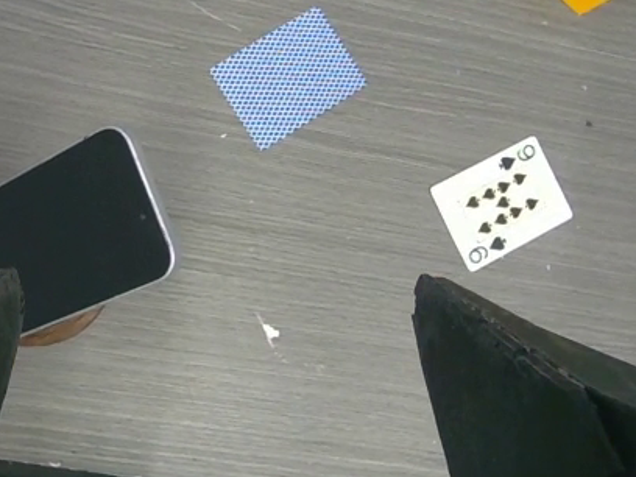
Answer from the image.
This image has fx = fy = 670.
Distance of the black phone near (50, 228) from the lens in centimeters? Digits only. 29.5
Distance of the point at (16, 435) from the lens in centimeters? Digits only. 38.4
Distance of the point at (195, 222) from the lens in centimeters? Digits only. 41.7
